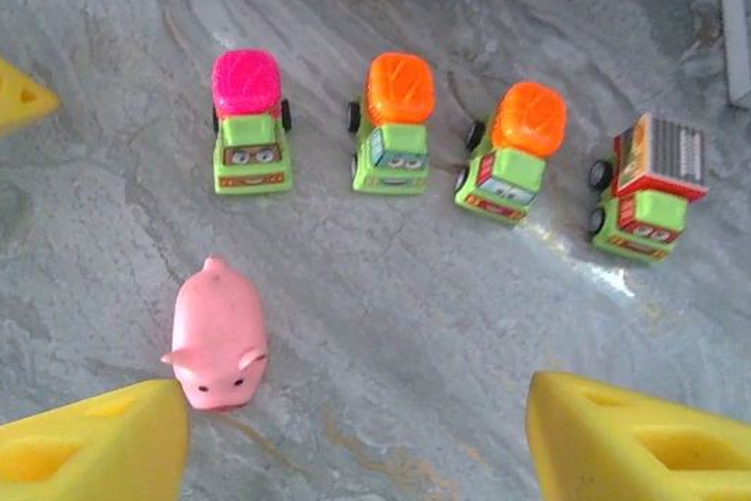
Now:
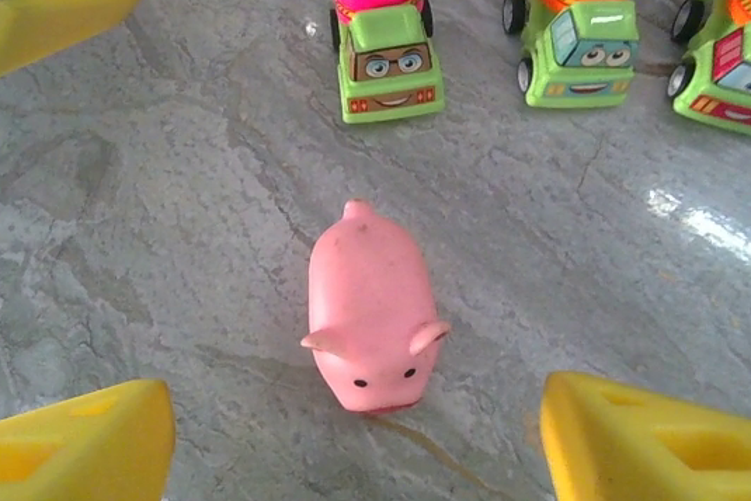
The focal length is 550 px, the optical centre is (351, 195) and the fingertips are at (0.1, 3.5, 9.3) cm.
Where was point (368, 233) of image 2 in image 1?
[219, 282]
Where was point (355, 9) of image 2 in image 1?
[228, 113]
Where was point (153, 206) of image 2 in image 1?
[58, 247]
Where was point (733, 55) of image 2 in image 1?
[487, 170]
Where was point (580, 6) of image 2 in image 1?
[387, 127]
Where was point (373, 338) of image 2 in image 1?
[214, 357]
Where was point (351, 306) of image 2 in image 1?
[201, 334]
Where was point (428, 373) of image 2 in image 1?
[256, 384]
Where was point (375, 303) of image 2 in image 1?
[218, 333]
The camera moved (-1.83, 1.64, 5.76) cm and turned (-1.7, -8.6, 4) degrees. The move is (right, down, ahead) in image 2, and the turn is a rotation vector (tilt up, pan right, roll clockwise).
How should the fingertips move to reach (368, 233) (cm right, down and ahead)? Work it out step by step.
Same point in image 1: (219, 282)
Lens distortion: small
Corrected for the turn = (219, 282) rotated by (1.7, 8.6, -4) degrees = (310, 269)
Shift in x = 310 − 368 = -58 px
Pixels from centre = 310 − 351 = -41 px
Depth = (focal length × move right − pixels from centre × move ahead) / shift = (550 × (-1.83) − (-41) × 5.76) / (-58) = (-1006.5 − (-236.16)) / (-58) = -770.34 / (-58) = 13.3 cm
Right of the camera = (x − centre x) × depth / focal length = (368 − 351) × 13.3 / 550 = 0.4 cm
Down from the camera = (y − centre y) × depth / focal length = (233 − 195) × 13.3 / 550 = 0.9 cm
Offset = (right, down, depth) − fingertips = (0.4, 0.9, 13.3) − (0.1, 3.5, 9.3) = (0.3, -2.6, 4.0) cm
Between the fingers? no
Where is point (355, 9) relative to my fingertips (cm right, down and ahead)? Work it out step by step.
Same point in image 1: (228, 113)
Lens distortion: small
Corrected for the turn = (228, 113) rotated by (1.7, 8.6, -4) degrees = (306, 104)
Shift in y = 104 − 9 = 95 px
Pixels from centre = 104 − 195 = -91 px
Depth = (focal length × move down − pixels from centre × move ahead) / shift = (550 × 1.64 − (-91) × 5.76) / 95 = (902 − (-524.16)) / 95 = 1426.16 / 95 = 15.0 cm
Right of the camera = (x − centre x) × depth / focal length = (355 − 351) × 15.0 / 550 = 0.1 cm
Down from the camera = (y − centre y) × depth / focal length = (9 − 195) × 15.0 / 550 = -5.1 cm
Offset = (right, down, depth) − fingertips = (0.1, -5.1, 15.0) − (0.1, 3.5, 9.3) = (0.0, -8.6, 5.7) cm
Between the fingers? no
